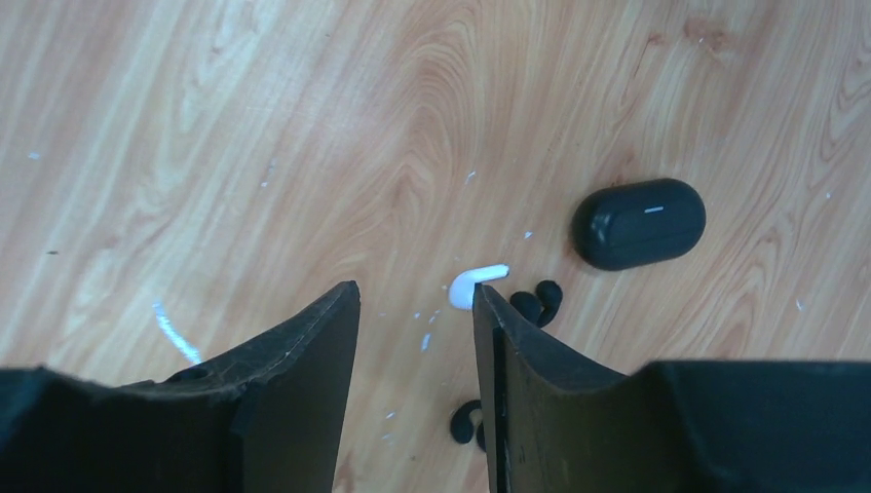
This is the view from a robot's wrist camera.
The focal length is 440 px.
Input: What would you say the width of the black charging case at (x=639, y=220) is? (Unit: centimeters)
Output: Roughly 3.6 centimeters.
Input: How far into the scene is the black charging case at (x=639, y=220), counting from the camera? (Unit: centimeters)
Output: Maybe 19.7 centimeters.
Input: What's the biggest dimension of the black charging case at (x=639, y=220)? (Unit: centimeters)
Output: Around 6.4 centimeters long.
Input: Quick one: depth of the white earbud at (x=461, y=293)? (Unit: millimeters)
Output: About 206 millimeters.
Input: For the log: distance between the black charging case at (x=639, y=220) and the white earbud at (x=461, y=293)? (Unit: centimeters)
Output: They're about 8.7 centimeters apart.
